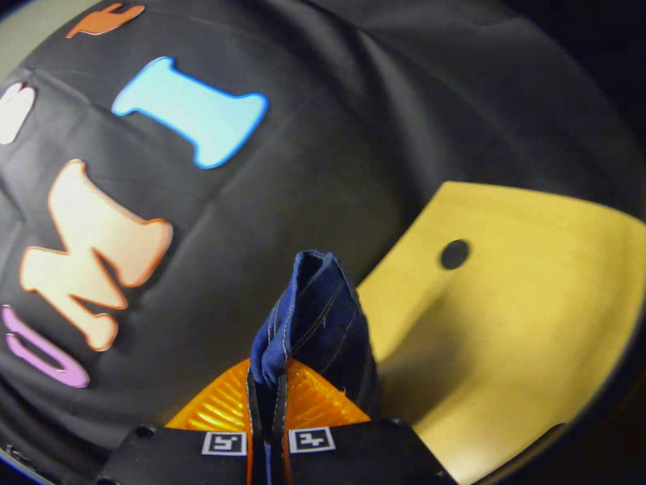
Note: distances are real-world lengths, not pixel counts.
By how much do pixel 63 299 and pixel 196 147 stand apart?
0.496m

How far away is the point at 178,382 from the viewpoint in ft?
1.529

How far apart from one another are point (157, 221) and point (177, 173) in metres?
0.106

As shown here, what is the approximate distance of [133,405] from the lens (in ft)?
1.420

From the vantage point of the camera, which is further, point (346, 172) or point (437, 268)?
point (346, 172)

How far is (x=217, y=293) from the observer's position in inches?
17.55

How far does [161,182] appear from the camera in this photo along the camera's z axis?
375 millimetres

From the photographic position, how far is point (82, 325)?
1.212 feet

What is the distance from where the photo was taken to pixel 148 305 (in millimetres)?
413

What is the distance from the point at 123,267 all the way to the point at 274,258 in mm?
296

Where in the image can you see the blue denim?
(310, 321)

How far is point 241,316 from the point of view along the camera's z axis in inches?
18.52

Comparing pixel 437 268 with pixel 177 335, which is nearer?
pixel 437 268

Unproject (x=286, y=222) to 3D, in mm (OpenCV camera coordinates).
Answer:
(-64, -40, 450)

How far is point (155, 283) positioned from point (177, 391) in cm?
34.8

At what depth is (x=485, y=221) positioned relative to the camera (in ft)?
1.093

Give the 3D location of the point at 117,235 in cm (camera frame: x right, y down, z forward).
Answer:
(-37.6, -1.6, 36.9)
